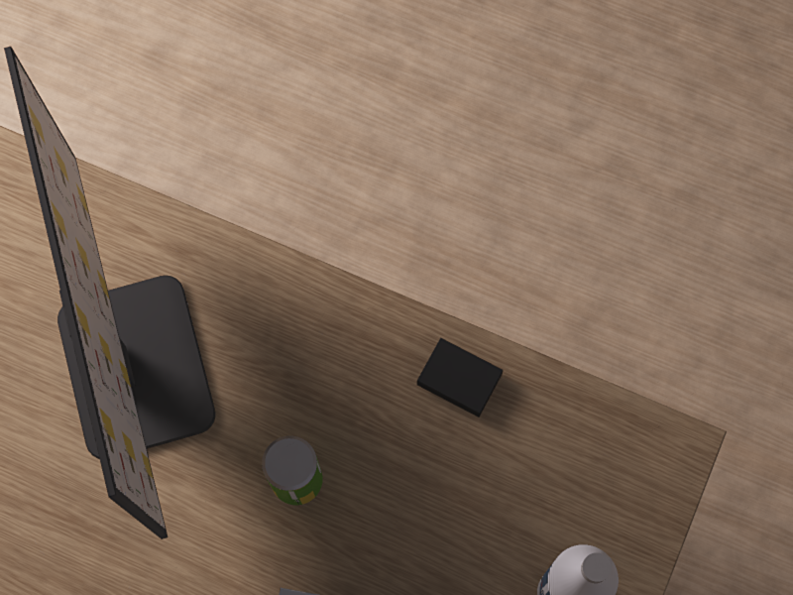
From where the picture was taken, the bottle @ column 580, row 573 is about 1.54 m away.
From where the picture was taken, the box @ column 459, row 377 is about 1.86 m away.
From where the picture was taken, the monitor @ column 94, row 334 is about 1.56 m away.
